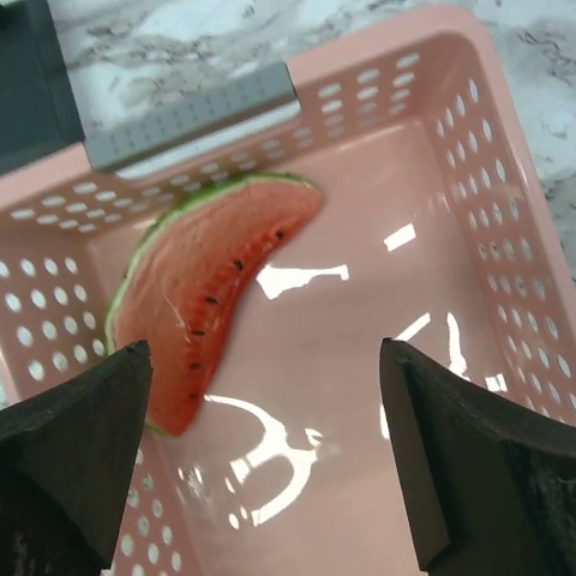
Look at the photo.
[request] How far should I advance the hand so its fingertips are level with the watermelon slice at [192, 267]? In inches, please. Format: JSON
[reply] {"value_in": 2.8}
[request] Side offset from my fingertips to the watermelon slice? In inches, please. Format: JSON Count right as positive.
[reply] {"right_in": -1.5}
